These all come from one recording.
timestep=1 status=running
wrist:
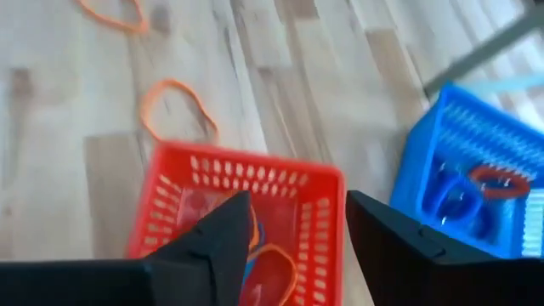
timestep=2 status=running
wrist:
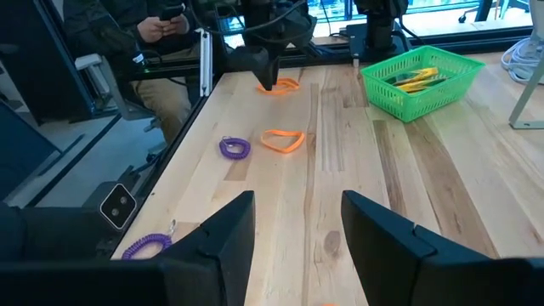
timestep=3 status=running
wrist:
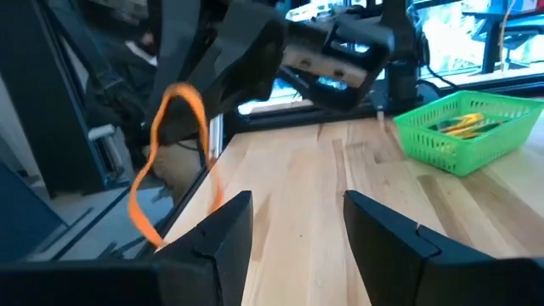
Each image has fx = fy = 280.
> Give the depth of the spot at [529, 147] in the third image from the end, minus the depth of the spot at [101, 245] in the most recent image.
-148.7 cm
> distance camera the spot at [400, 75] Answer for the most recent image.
around 52.0 cm
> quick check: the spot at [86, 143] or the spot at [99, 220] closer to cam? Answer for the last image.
the spot at [99, 220]
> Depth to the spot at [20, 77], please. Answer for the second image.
around 224.8 cm
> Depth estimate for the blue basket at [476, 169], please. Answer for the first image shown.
around 24.9 cm
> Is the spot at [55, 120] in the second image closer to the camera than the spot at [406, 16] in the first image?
no
